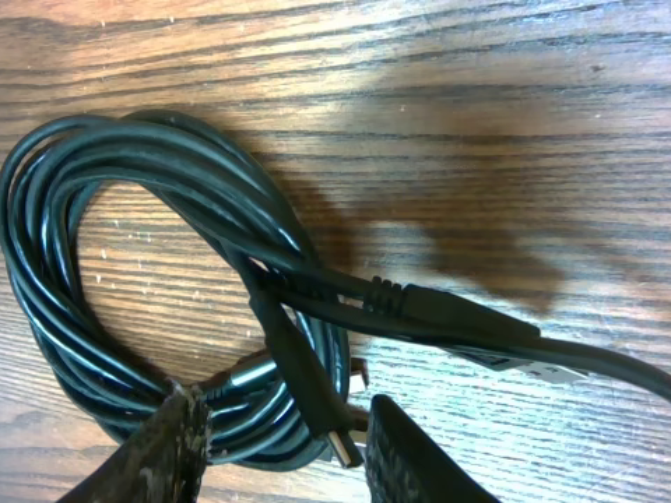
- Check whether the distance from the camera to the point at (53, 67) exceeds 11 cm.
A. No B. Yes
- B
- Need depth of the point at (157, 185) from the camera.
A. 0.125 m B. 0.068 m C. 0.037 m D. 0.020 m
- A
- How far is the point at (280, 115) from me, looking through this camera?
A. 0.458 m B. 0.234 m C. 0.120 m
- C
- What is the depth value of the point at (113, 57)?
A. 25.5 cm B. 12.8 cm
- B
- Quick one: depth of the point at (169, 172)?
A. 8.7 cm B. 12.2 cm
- B
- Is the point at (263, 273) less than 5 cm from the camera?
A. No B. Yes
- A
